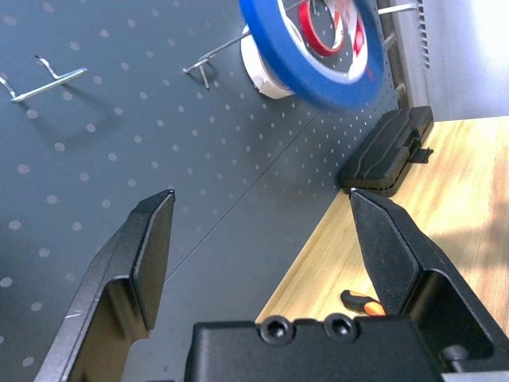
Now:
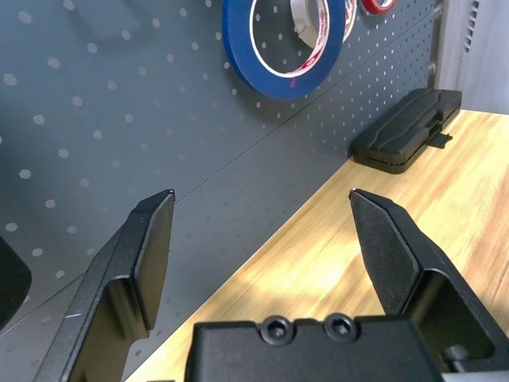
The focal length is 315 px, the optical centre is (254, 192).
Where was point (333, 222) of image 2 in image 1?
[337, 259]
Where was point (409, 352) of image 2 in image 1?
on the gripper
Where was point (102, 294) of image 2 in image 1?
on the gripper
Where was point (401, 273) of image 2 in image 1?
on the gripper
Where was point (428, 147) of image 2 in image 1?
[412, 165]
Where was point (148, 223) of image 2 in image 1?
on the gripper
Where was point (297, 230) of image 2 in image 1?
[301, 275]
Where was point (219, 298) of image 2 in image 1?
hidden
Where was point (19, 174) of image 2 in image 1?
out of view
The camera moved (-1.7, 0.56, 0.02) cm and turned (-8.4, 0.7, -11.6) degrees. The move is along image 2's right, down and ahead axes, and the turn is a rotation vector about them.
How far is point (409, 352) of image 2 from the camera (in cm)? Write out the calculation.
Same point in image 1: it moves with the camera, so can't triangulate
Depth by eye ~ 5.6 cm
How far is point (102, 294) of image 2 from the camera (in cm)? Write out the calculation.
Same point in image 1: it moves with the camera, so can't triangulate
Depth by eye ~ 7.3 cm
